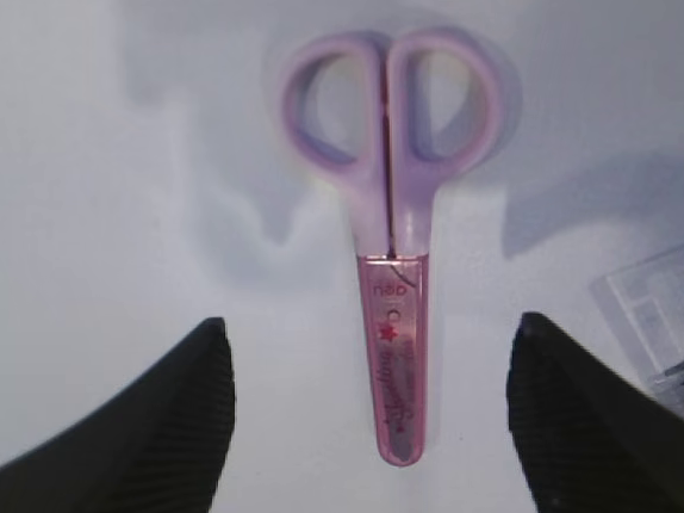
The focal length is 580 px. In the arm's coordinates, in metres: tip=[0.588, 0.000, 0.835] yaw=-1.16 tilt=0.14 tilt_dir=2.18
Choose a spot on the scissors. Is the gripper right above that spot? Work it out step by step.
Scissors: at (387, 184)
Spot straight below the gripper: (380, 256)
Offset right in the image ≈ 0.001 m
Offset up in the image ≈ 0.018 m
Image right, in the arm's axes = (cos(yaw), sin(yaw)) = (cos(-1.16), sin(-1.16)) = (0.399, -0.917)
Image up, in the arm's axes = (-sin(yaw), cos(yaw)) = (0.917, 0.399)
Move = offset right * image right + offset up * image up = 0.001 * (0.399, -0.917) + 0.018 * (0.917, 0.399) = (0.017, 0.006) m
New position = tip + move = (0.588, 0.000) + (0.017, 0.006) = (0.605, 0.006) m
Length of the move = sqrt(0.017^2 + 0.006^2) = 0.018 m
Lined up (within 0.02 m)? 0.018 < 0.02, so yes
